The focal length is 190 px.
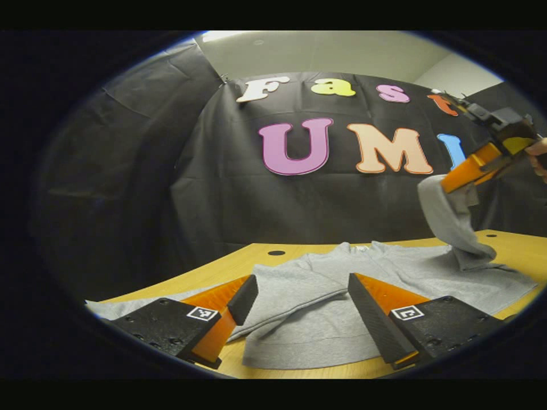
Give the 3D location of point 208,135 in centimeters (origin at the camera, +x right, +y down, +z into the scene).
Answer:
(-31.7, -36.6, 77.0)

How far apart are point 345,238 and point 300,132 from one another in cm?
50.1

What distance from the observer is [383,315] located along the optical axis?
6.4 cm

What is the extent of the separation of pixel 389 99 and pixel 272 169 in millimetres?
712

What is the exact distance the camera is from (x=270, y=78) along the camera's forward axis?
2.462 ft

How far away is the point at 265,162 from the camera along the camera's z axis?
0.69m

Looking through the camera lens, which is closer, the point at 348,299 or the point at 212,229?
the point at 348,299

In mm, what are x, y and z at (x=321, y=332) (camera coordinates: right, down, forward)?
(41, 147, 137)

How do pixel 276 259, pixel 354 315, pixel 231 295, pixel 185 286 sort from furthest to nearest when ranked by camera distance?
pixel 276 259
pixel 185 286
pixel 354 315
pixel 231 295

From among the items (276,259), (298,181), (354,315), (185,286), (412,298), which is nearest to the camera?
(412,298)

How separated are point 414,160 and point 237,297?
78.4cm

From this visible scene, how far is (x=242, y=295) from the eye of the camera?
11.0cm

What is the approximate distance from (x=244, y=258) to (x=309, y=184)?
0.37 meters

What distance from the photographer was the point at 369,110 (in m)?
0.63

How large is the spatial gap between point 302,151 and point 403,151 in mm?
422

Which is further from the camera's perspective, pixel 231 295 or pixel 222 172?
pixel 222 172

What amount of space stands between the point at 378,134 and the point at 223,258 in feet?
2.50

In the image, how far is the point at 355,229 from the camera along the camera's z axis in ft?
1.99

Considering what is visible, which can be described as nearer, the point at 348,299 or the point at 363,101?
the point at 348,299

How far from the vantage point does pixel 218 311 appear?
7.8 cm

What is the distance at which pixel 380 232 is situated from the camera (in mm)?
587

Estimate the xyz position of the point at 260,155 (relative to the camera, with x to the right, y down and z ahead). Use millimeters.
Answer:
(-59, -227, 712)

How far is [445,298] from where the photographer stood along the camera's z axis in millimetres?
52
